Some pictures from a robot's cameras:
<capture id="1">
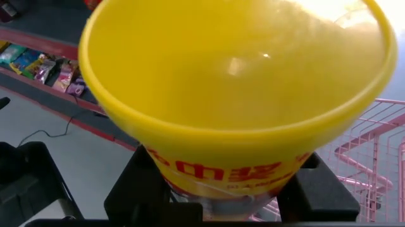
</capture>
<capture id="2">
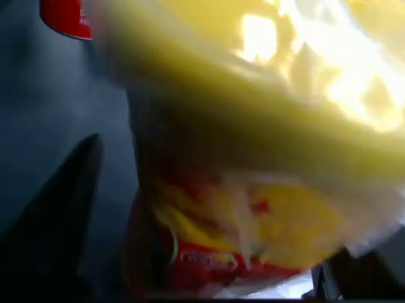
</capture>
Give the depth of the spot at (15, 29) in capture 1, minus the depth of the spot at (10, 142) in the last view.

0.4 m

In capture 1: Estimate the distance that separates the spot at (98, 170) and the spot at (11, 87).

1.3 m

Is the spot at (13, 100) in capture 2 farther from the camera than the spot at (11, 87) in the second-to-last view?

no

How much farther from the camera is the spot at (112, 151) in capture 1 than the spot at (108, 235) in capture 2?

1.2 m

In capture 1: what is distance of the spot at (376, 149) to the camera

0.6 m

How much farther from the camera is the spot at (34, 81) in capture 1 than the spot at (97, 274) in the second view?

1.0 m

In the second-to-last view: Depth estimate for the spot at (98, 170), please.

1.3 m

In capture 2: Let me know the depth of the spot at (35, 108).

0.3 m

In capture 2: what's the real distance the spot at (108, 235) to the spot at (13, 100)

0.2 m

